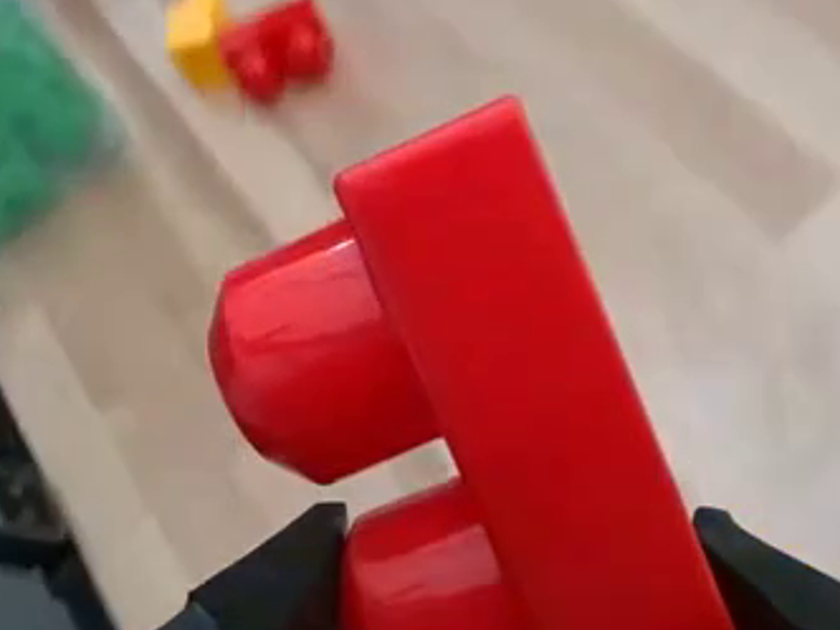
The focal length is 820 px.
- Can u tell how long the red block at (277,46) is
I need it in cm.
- around 6 cm
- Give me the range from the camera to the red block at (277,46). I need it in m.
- around 0.49 m
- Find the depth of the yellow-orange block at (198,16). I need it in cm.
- around 50 cm
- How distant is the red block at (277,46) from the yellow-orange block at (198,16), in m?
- around 0.06 m
